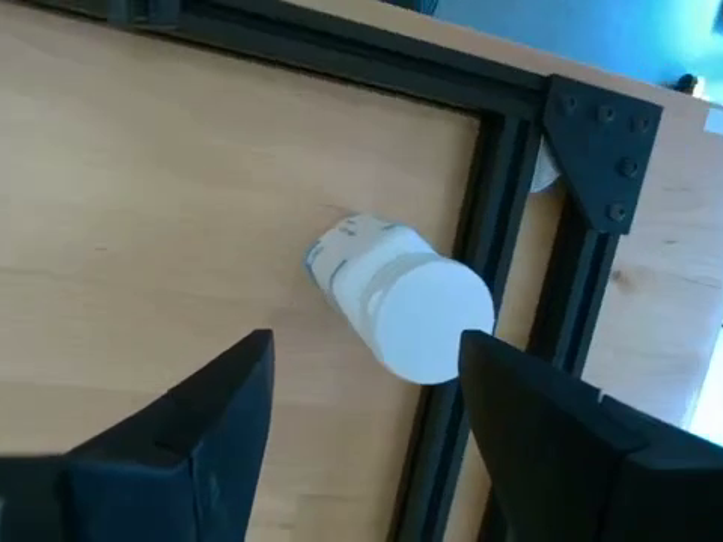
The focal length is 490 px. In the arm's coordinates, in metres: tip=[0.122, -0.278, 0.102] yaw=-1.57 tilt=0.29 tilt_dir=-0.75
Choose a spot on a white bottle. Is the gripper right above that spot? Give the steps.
White bottle: at (392, 294)
Spot straight below the gripper: (296, 274)
Offset right in the image ~ 0.017 m
Offset up in the image ~ 0.006 m (measured parallel to the ground, though from here the point appears below the landing spot)
Image right, in the arm's axes = (cos(yaw), sin(yaw)) = (cos(-1.57), sin(-1.57)) = (0.001, -1.000)
Image up, in the arm's axes = (-sin(yaw), cos(yaw)) = (1.000, 0.001)
Move = offset right * image right + offset up * image up = 0.017 * (0.001, -1.000) + 0.006 * (1.000, 0.001) = (0.006, -0.017) m
Goal = tip + move = (0.122, -0.278) + (0.006, -0.017) = (0.128, -0.295) m
Distance to move = sqrt(0.006**2 + (-0.017)**2) = 0.018 m
Lined up (within 0.02 m)? 0.018 < 0.02, so yes
